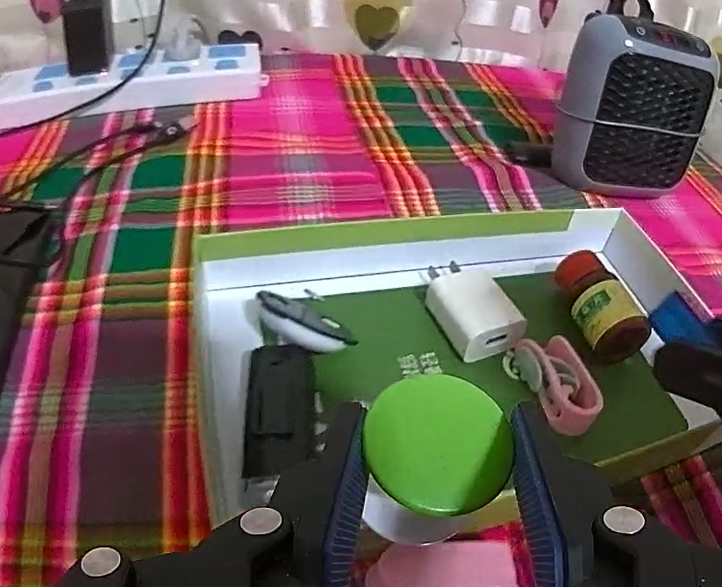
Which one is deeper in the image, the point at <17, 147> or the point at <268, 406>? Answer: the point at <17, 147>
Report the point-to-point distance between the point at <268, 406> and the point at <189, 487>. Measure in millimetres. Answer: 45 mm
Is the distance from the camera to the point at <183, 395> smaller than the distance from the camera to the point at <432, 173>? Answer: yes
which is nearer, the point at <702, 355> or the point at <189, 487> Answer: the point at <702, 355>
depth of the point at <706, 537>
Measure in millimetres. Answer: 181 mm
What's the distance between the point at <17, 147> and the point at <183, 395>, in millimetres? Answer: 284 mm
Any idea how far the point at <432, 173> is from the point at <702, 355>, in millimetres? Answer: 242 mm
